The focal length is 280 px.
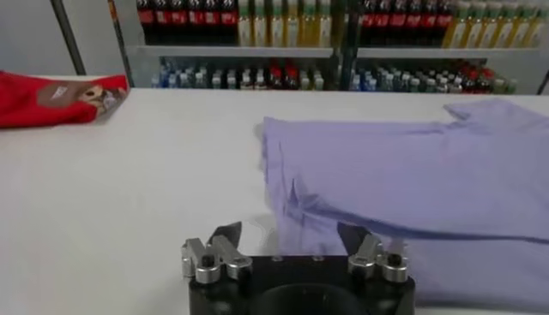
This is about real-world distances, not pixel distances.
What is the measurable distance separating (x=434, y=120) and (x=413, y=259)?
0.34m

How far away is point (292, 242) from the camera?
0.918 ft

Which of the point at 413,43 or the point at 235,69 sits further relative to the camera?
the point at 235,69

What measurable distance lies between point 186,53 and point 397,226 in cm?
124.7

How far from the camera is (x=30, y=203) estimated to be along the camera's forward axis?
1.055 ft

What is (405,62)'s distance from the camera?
5.189 ft

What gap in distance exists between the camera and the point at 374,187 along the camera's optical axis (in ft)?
1.16

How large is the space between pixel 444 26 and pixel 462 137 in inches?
44.50

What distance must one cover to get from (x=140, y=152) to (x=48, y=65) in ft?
6.81

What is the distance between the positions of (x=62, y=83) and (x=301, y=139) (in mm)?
491

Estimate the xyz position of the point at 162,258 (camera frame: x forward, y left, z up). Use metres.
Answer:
(0.264, 0.105, -0.091)

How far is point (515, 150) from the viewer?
433 millimetres

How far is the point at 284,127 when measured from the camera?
0.48m

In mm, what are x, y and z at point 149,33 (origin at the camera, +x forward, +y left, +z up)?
(1271, 565, 580)

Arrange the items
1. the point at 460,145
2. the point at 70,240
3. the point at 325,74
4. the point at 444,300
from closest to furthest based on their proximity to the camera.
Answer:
the point at 444,300 < the point at 70,240 < the point at 460,145 < the point at 325,74

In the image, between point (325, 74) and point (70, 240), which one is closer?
point (70, 240)

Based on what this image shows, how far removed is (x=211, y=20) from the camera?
1240mm

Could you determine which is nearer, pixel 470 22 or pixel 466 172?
pixel 466 172

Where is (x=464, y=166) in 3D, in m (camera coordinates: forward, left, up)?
(0.395, -0.267, -0.006)

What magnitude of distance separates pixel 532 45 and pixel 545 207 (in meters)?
1.51

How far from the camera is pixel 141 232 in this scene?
0.29 metres

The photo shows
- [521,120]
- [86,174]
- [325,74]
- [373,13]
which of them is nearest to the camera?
[86,174]

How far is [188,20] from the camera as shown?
1.24 meters
